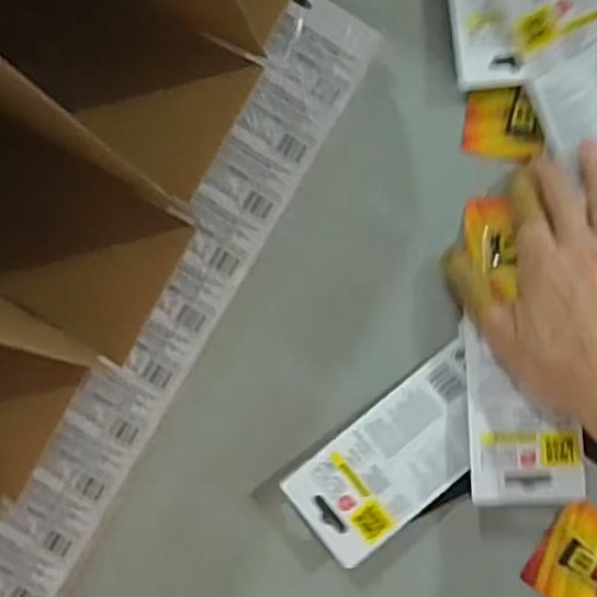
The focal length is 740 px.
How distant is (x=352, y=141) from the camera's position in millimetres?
475

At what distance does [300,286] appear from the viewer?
1.555ft

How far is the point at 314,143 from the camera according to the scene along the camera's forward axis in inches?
17.26

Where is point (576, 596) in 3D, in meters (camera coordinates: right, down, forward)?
(0.185, 0.197, 0.467)

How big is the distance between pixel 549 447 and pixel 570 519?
6.7 cm

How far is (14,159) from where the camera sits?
1.436 ft

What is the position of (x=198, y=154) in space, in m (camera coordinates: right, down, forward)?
(-0.054, -0.078, 0.418)

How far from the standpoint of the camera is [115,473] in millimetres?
434

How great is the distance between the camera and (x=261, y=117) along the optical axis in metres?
0.439

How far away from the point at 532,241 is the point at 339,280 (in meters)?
0.120

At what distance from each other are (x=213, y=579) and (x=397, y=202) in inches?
10.59

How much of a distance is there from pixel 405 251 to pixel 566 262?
0.102m

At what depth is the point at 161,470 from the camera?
18.60 inches

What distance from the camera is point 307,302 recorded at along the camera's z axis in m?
0.473

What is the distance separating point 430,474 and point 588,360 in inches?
4.81

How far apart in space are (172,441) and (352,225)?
17.8 cm

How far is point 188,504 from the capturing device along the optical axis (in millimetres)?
469

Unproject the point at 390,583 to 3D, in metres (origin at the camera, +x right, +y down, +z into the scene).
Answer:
(0.062, 0.190, 0.478)
